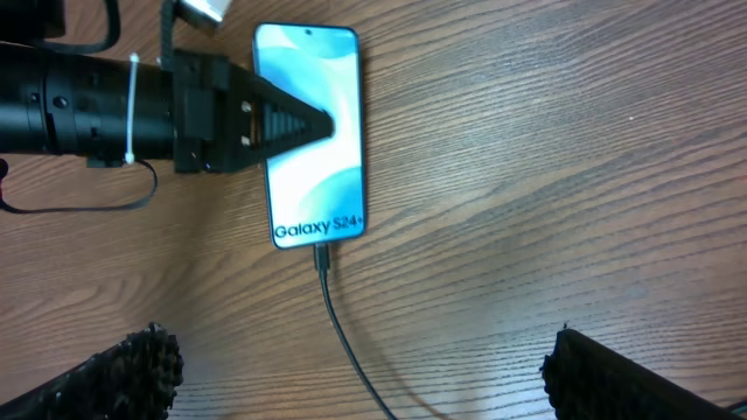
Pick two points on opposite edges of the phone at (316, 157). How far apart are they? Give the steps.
True size ≈ 15.6 cm
Opposite edges: (304, 25), (324, 241)
Size in pixels = √((324 − 304)² + (241 − 25)²) = 217 px
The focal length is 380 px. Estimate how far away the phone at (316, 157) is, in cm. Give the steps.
Depth = focal length × true size / size in pixels = 380 × 15.6 / 217 = 27.3 cm
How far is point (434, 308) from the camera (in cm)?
30.6
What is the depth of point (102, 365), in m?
0.071
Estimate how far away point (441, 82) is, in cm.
29.0
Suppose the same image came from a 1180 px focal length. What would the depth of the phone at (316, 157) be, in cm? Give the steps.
Depth = focal length × true size / size in pixels = 1180 × 15.6 / 217 = 84.8 cm
